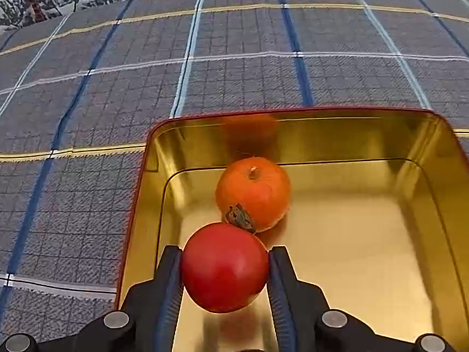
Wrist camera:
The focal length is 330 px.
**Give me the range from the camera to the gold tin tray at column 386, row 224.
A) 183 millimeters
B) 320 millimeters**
A) 183 millimeters

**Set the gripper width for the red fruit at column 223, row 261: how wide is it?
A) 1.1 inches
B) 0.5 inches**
A) 1.1 inches

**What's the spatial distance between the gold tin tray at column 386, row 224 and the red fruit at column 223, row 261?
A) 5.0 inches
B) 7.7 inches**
A) 5.0 inches

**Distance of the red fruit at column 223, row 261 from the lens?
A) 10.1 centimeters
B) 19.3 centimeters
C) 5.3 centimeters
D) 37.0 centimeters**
A) 10.1 centimeters

